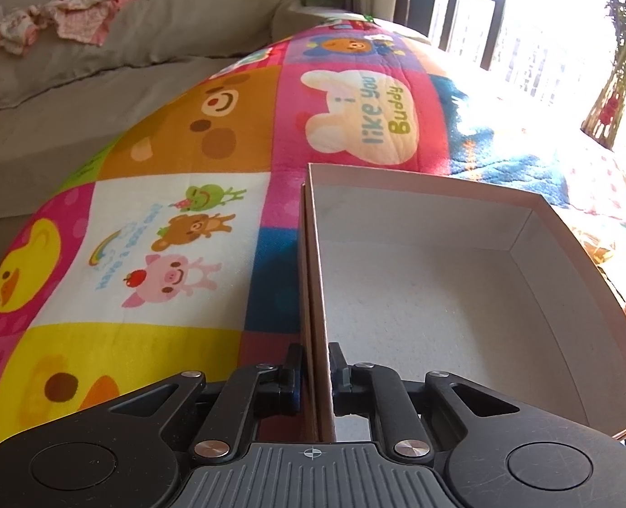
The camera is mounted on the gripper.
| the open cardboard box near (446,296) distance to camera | 216 millimetres |
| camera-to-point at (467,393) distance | 80 millimetres |
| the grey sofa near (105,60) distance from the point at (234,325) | 1264 millimetres |
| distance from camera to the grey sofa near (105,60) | 921 millimetres |
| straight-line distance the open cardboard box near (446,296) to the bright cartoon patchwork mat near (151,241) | 232 millimetres |
